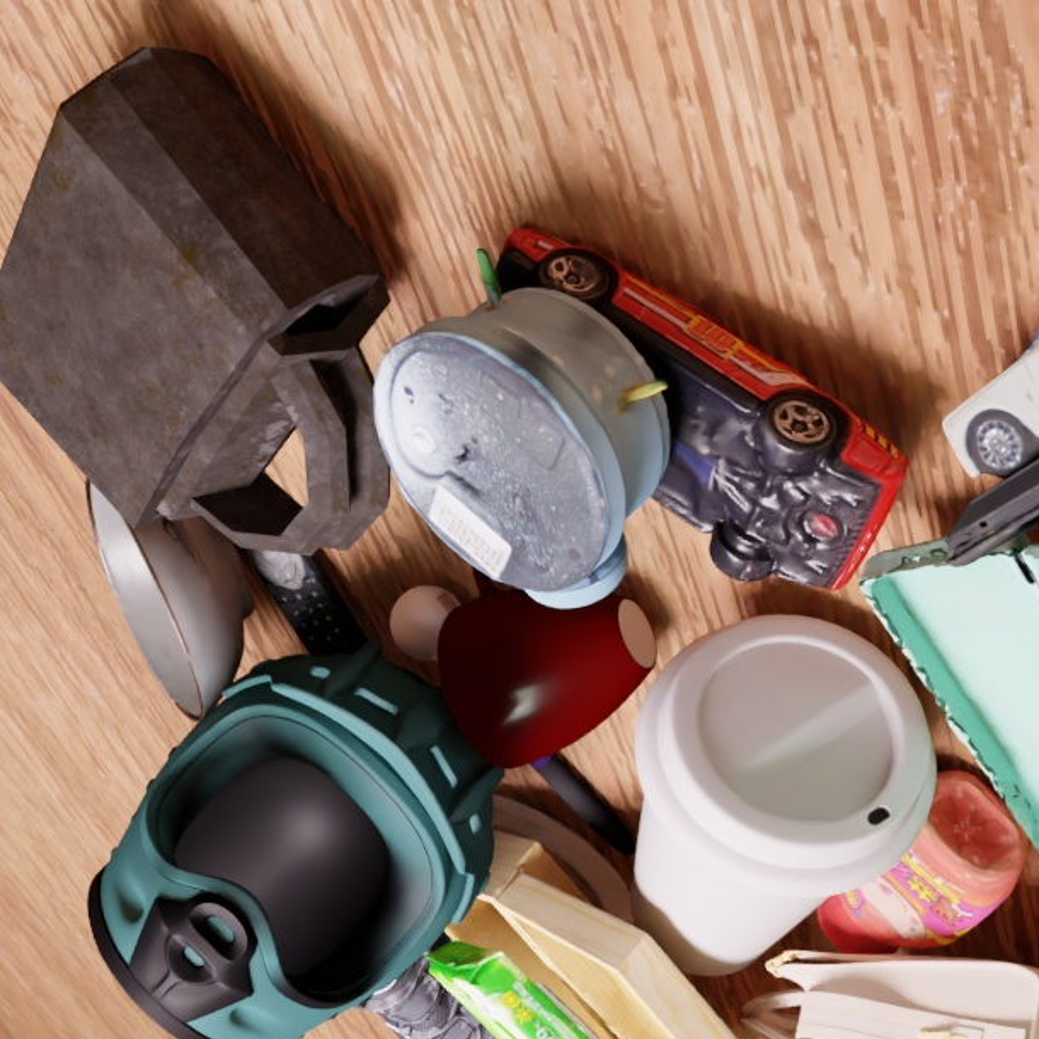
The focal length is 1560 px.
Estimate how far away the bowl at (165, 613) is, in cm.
88.4
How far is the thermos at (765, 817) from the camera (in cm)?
76.1
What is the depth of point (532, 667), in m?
0.728
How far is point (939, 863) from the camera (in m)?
0.750
